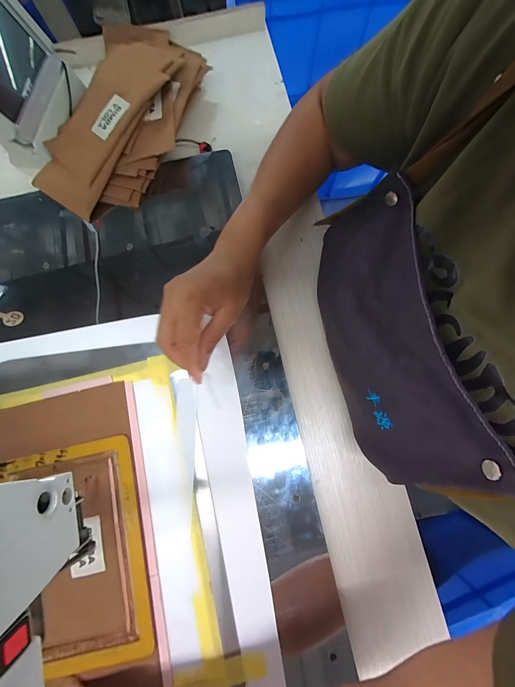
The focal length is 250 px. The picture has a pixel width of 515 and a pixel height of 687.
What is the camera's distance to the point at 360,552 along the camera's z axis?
0.947 ft

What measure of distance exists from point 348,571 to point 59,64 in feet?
2.607

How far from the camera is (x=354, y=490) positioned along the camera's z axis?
0.995ft

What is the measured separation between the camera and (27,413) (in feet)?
1.065

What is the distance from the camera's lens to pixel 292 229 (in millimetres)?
357

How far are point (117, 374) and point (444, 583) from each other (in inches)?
23.15

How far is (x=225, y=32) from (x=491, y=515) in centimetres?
73.9

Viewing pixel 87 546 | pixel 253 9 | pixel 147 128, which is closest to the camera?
pixel 87 546

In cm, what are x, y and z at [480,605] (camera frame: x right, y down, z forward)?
(31.8, 37.3, 35.0)

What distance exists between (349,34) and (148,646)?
1.151m

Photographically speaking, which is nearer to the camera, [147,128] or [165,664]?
[165,664]

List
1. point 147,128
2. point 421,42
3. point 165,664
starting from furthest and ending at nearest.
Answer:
point 147,128, point 165,664, point 421,42

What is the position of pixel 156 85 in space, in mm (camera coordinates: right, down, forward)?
(-136, -347, 330)

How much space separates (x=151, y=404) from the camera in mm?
310

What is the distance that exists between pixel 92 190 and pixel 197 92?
0.234 m

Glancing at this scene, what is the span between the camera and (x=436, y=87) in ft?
0.579

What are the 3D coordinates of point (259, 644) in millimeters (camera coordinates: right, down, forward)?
(2, 327, 267)

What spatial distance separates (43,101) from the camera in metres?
0.356

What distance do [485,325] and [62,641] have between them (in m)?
0.503

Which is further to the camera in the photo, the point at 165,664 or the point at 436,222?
the point at 165,664

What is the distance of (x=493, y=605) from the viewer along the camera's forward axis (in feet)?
1.114

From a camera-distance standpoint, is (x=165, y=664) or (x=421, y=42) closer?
(x=421, y=42)

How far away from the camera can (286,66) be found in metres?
0.639
